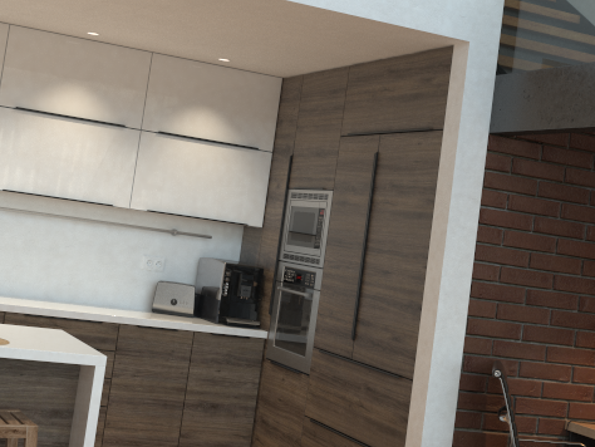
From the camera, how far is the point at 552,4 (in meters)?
4.85

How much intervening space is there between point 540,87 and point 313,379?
2.11m

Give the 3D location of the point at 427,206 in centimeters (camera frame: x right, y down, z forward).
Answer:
(60, -8, 521)

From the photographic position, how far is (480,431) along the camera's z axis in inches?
203

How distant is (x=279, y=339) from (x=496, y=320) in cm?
281

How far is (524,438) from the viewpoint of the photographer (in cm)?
515

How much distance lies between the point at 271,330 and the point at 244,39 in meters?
1.81

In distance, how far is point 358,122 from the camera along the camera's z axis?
5940 millimetres

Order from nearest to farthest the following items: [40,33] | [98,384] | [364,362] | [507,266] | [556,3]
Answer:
1. [98,384]
2. [556,3]
3. [507,266]
4. [364,362]
5. [40,33]

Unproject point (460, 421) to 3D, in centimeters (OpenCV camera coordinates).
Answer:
(72, 87, 510)

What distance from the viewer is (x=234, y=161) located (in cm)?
682

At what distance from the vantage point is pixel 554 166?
5265mm

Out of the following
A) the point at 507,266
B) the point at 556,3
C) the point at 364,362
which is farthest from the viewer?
the point at 364,362

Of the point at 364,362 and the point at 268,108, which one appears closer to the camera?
the point at 364,362

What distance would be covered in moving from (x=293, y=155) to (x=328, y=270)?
3.03ft

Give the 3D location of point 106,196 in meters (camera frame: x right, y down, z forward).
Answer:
(-1.12, -0.16, 6.49)

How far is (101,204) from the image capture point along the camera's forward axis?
21.2 feet

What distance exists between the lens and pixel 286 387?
20.7 feet

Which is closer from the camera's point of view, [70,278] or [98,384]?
[98,384]

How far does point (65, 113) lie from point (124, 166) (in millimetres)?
468

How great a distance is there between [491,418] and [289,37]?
205cm

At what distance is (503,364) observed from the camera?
204 inches

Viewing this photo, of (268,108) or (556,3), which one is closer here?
(556,3)
